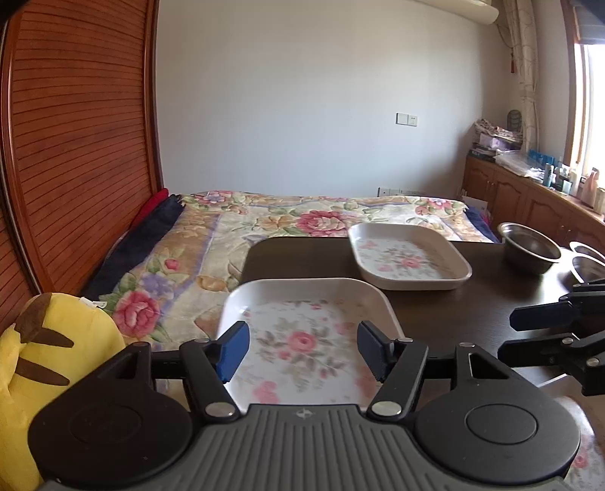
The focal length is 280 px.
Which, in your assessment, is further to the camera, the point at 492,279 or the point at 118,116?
the point at 118,116

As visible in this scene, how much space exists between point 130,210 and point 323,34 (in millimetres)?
1710

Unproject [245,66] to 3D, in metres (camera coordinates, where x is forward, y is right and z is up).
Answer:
(1.571, -0.425, 1.366)

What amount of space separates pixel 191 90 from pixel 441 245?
2021mm

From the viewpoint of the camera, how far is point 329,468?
4.2 cm

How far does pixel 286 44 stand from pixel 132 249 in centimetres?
171.8

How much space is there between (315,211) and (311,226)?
0.518ft

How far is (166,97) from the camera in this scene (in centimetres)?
161.7

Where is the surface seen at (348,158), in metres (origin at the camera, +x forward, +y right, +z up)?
(1.964, 0.305, 0.775)

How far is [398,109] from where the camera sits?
5.825ft

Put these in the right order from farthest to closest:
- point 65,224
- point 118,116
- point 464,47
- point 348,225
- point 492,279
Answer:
point 464,47 > point 348,225 > point 118,116 > point 65,224 > point 492,279

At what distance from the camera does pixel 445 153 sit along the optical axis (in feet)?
6.367

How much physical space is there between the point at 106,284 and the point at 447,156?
7.620 feet

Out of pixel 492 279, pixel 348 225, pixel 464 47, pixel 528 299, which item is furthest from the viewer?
pixel 464 47

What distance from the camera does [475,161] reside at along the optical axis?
72.33 inches

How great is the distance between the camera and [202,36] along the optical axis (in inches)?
55.37

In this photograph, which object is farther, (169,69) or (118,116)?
(169,69)

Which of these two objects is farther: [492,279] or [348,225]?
[348,225]

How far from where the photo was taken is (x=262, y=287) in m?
0.275

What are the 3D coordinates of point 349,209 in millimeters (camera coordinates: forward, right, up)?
(1247, 190, 244)

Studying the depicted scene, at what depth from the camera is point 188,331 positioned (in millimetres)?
557

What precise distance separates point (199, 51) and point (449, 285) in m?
2.138

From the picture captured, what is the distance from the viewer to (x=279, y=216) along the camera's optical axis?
3.741ft
